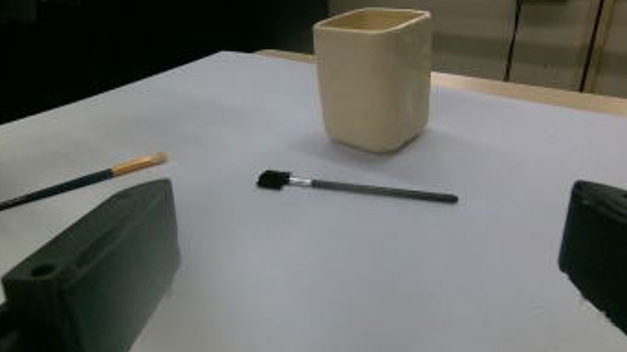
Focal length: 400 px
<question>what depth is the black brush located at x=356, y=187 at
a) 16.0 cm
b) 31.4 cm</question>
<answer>b</answer>
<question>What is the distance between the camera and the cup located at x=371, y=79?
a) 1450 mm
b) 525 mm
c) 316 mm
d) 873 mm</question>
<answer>c</answer>
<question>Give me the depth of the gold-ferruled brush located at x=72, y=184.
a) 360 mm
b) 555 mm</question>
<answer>a</answer>
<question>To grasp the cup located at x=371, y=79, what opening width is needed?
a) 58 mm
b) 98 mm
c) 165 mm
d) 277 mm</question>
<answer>b</answer>
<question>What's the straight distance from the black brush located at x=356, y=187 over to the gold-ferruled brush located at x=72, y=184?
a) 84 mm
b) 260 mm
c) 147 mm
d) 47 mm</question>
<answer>b</answer>
